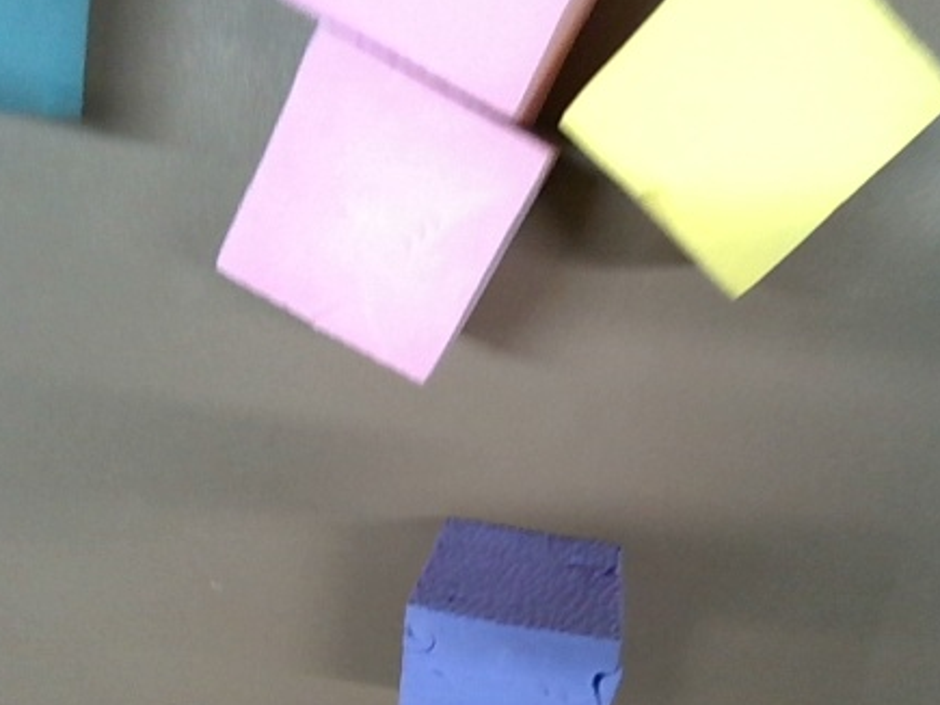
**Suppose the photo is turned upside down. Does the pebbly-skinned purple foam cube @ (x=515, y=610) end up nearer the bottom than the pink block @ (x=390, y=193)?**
no

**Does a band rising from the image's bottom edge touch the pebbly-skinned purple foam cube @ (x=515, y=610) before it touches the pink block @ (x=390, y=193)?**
yes

